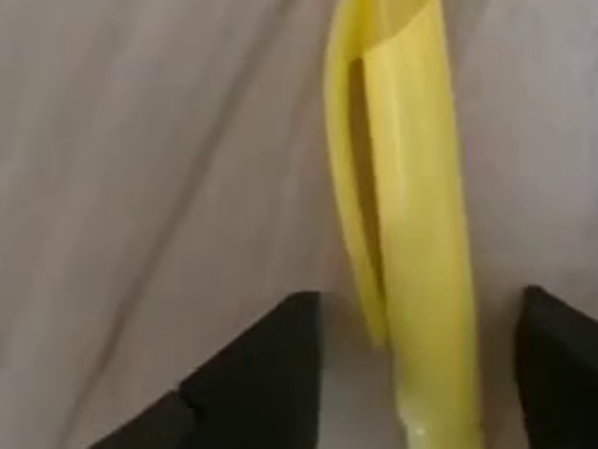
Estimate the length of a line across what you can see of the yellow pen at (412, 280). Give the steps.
True size ≈ 1.5 cm
Edges: (355, 287), (472, 273)
Size in pixels = sqrt((472 - 355)^2 + (287 - 273)^2) = 118 px
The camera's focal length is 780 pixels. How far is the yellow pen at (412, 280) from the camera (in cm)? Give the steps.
Depth = focal length * true size / size in pixels = 780 * 1.5 / 118 = 9.9 cm
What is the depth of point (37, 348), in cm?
11.2
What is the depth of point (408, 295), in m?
0.094
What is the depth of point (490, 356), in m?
0.106
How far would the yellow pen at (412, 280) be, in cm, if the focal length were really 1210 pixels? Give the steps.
Depth = focal length * true size / size in pixels = 1210 * 1.5 / 118 = 15.4 cm
